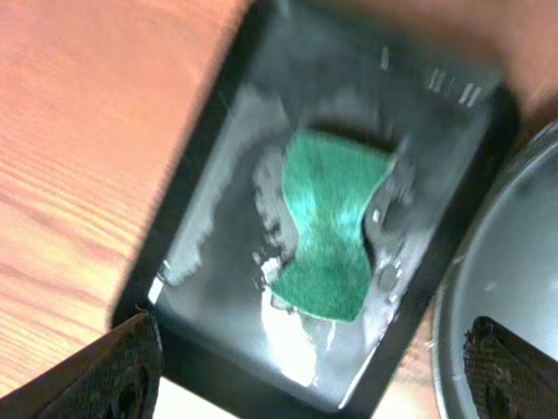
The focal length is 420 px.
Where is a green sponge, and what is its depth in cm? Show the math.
Position in the image: (337, 171)
Endpoints: (309, 314), (343, 139)
Span in pixels = √((343 - 309)² + (314 - 139)²) = 178 px
True span ≈ 11.7 cm
Distance from the camera = focal length × true span / span in pixels = 420 × 11.7 / 178 = 27.6 cm
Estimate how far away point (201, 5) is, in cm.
30.4
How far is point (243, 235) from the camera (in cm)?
30.8
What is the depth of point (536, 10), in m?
0.28
